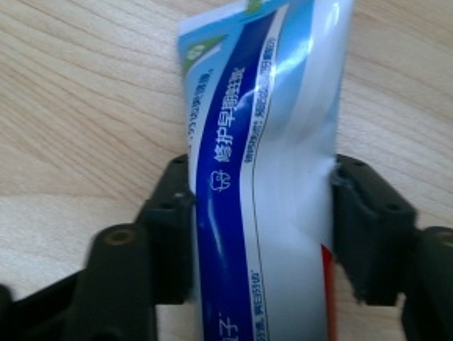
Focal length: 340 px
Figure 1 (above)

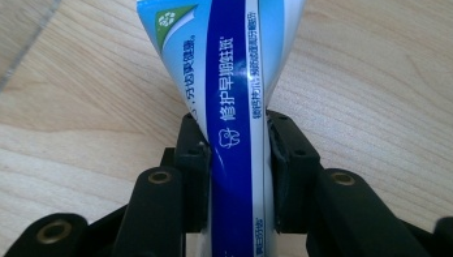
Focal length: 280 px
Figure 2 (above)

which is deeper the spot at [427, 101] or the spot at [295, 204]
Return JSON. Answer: {"estimate": "spot at [427, 101]"}
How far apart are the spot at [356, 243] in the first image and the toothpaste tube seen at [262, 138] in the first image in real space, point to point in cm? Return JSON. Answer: {"estimate_cm": 3.1}
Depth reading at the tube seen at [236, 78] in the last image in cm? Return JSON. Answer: {"estimate_cm": 7.7}
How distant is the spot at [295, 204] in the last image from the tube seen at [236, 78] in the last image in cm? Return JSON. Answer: {"estimate_cm": 3.7}
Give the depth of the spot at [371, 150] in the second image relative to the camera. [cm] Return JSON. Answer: {"estimate_cm": 13.7}
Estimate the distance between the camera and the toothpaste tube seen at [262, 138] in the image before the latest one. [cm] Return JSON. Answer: {"estimate_cm": 7.5}
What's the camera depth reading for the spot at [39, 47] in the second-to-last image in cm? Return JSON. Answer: {"estimate_cm": 11.6}
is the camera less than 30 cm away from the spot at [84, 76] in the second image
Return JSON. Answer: {"estimate": true}
